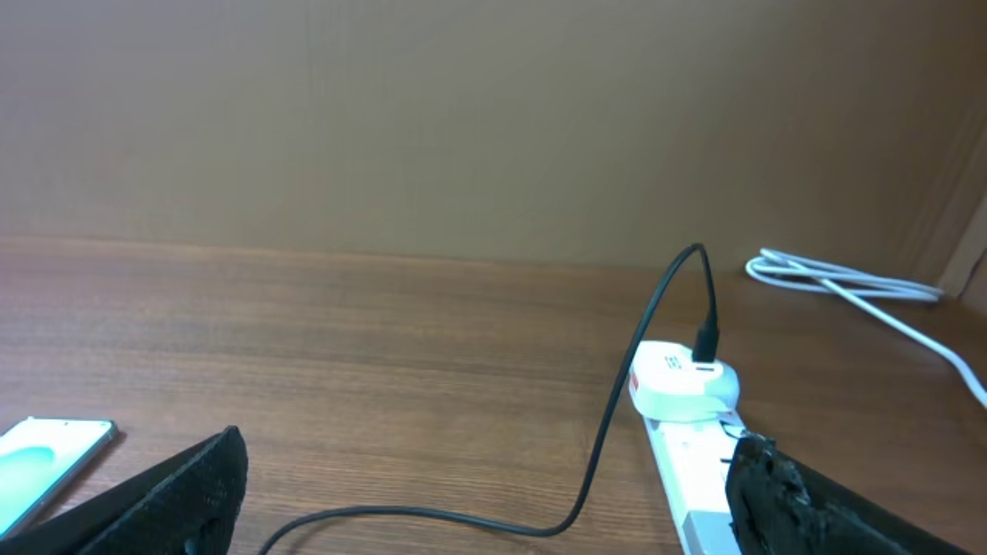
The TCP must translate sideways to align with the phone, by 0.285 metres left.
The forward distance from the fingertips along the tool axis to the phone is 0.172 metres.
